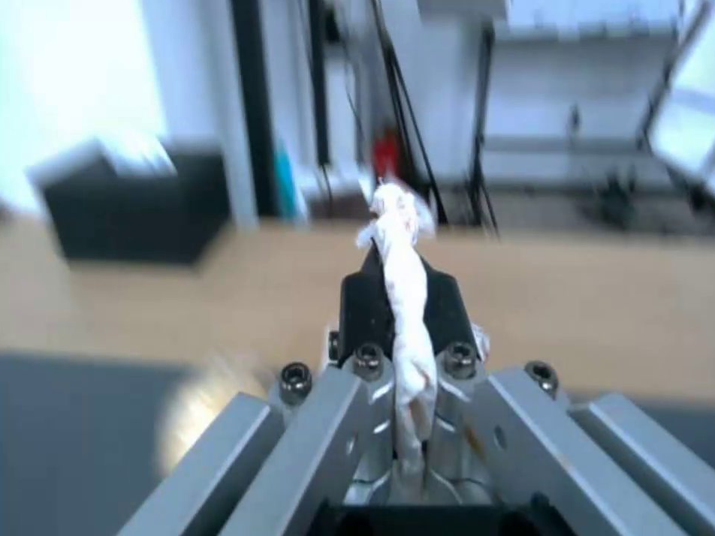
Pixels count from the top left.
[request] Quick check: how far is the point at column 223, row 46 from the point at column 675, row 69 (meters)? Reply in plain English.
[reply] Around 2.06 m.
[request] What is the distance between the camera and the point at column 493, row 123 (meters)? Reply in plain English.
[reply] Looks like 2.57 m.
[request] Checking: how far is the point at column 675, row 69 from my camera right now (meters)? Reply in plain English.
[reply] I'd say 1.70 m.
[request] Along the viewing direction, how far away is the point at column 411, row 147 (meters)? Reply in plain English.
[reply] The point at column 411, row 147 sits about 2.58 m away.
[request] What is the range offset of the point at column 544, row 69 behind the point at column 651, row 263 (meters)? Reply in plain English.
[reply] by 1.91 m
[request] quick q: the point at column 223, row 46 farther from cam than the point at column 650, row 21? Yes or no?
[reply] No
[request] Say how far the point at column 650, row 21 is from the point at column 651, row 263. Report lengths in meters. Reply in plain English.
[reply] Looks like 2.31 m.
